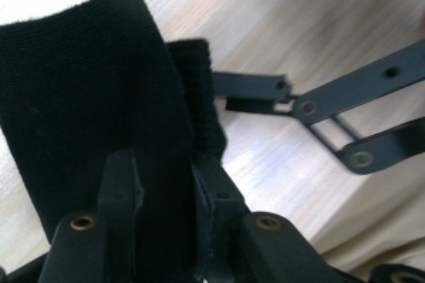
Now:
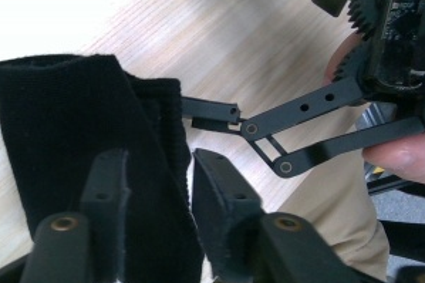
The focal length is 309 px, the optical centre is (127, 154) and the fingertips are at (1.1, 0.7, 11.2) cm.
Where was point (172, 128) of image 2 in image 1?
[201, 105]
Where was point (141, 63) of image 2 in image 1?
[161, 27]
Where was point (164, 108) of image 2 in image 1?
[188, 80]
